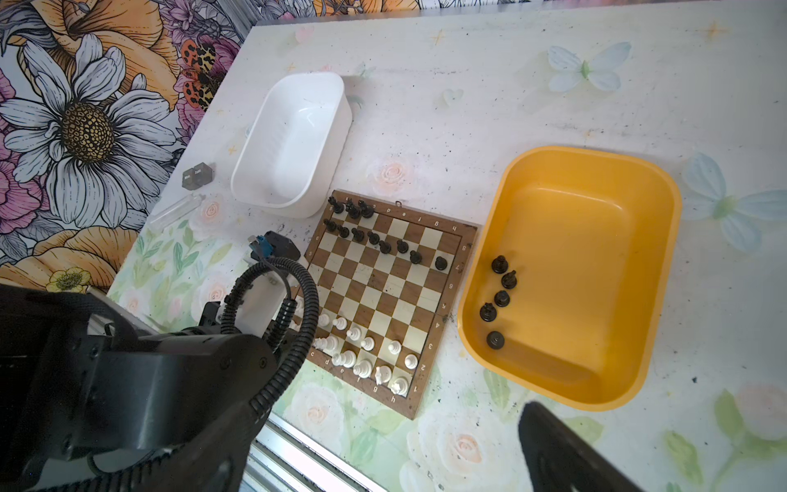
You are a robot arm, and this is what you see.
From the end effector fingertips to the black chessman @ 367,210 it is 0.343 metres.
The board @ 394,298 lies roughly 0.278 metres from the fingertips.
The distance from the fingertips to the yellow plastic tray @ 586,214 is 0.365 metres.
